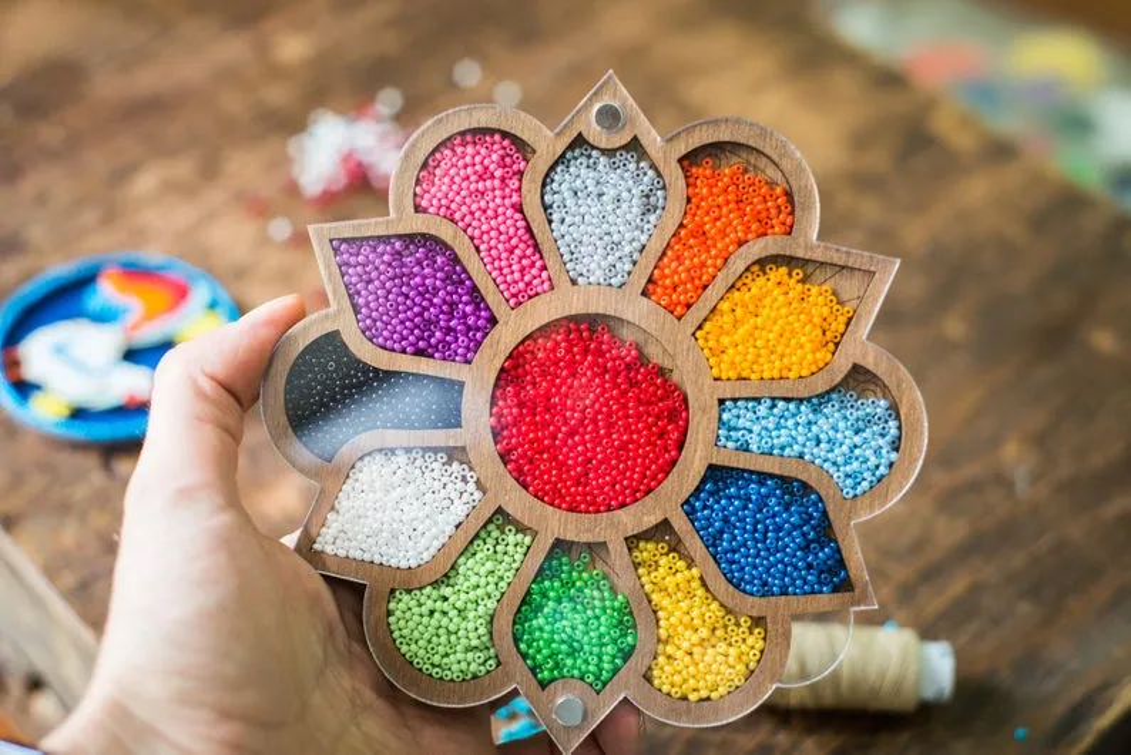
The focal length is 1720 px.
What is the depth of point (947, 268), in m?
0.577
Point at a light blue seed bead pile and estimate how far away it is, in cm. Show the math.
Position in the image: (818, 433)
Opposite edges: (720, 418), (898, 448)
Apparent span = √((898 − 720)² + (448 − 418)²) = 181 px
Physical span ≈ 4.3 cm
Depth = focal length × physical span ÷ apparent span = 1720 × 4.3 ÷ 181 = 40.9 cm
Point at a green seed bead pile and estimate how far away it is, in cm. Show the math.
Position in the image: (459, 607)
Opposite edges: (418, 670), (513, 527)
Apparent span = √((513 − 418)² + (670 − 527)²) = 172 px
Physical span ≈ 4.1 cm
Depth = focal length × physical span ÷ apparent span = 1720 × 4.1 ÷ 172 = 41.0 cm
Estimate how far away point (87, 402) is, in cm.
52.7
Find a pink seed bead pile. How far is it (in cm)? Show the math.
Position in the image: (486, 208)
Opposite edges: (450, 138), (533, 297)
Apparent span = √((533 − 450)² + (297 − 138)²) = 179 px
Physical span ≈ 4.3 cm
Depth = focal length × physical span ÷ apparent span = 1720 × 4.3 ÷ 179 = 41.3 cm
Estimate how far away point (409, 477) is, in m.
0.410
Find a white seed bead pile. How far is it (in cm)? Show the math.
Position in the image: (399, 507)
Opposite edges: (314, 544), (475, 475)
Apparent span = √((475 − 314)² + (544 − 475)²) = 175 px
Physical span ≈ 4.2 cm
Depth = focal length × physical span ÷ apparent span = 1720 × 4.2 ÷ 175 = 41.3 cm
